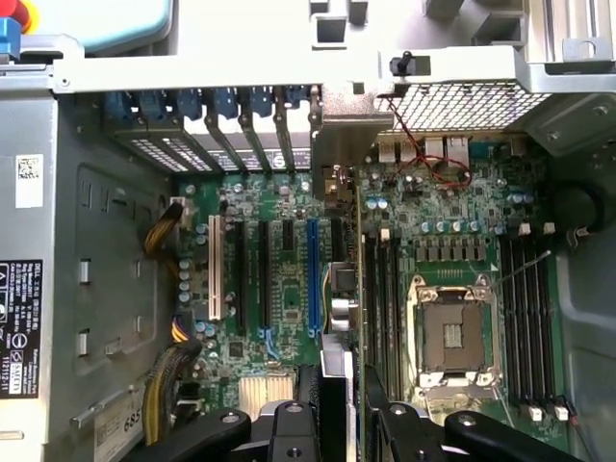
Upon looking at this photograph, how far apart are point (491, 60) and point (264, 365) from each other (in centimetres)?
26.8

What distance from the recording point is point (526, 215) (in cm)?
32.4

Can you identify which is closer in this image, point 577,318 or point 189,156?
point 189,156

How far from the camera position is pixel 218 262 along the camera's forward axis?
31.4 cm

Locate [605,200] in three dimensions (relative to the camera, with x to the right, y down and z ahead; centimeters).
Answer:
(21.3, -2.5, 26.7)

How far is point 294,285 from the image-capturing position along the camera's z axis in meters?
0.32

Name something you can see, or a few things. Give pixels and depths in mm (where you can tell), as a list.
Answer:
- CPU socket (452, 332): 317 mm
- gpu (337, 298)

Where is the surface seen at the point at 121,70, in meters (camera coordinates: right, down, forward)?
(-0.090, -0.080, 0.182)

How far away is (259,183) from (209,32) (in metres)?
0.16

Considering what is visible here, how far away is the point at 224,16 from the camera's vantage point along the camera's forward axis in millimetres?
361

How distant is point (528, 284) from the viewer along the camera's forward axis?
0.32 meters

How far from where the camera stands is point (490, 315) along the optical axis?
31.7cm

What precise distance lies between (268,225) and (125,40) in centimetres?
20.7

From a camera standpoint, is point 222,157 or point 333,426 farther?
point 222,157

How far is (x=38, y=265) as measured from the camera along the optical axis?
17.9cm

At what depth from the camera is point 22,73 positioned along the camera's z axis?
18.4 cm

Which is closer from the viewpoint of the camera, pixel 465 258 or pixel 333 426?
pixel 333 426

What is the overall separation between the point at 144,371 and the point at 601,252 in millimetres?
346
